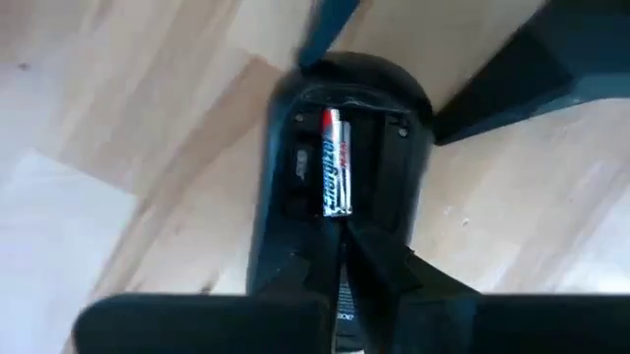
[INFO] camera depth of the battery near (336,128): 10.3 cm.
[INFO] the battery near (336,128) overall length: 3.4 cm.
